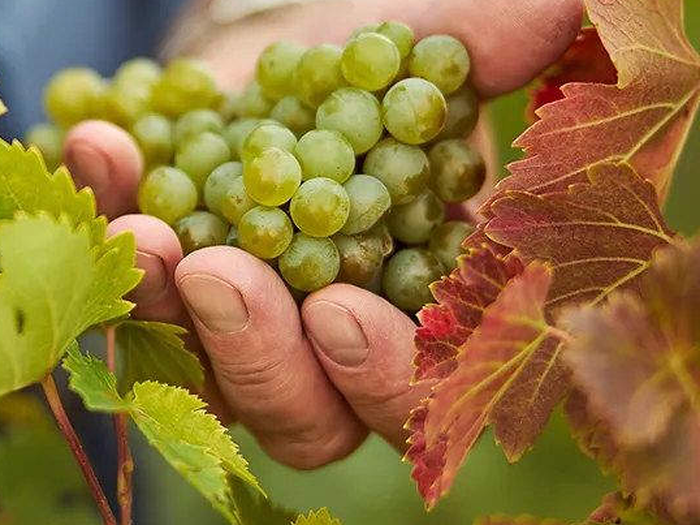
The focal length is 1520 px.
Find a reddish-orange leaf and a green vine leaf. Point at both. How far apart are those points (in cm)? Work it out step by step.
Reddish-orange leaf: at (493, 387), depth: about 33.1 cm
Green vine leaf: at (3, 330), depth: about 30.1 cm
Offset across the image: about 10.5 cm
Depth offset = 33.1 - 30.1 = 3.0 cm
Total distance = sqrt(offset across the image^2 + depth offset^2) = sqrt(10.5^2 + 3.0^2) = 10.9 cm
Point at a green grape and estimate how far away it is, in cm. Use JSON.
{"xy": [398, 168], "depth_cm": 39.5}
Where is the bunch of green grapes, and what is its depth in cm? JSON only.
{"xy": [303, 154], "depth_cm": 39.2}
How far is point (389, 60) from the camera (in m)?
0.399
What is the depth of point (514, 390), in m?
0.338
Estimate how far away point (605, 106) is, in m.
0.366
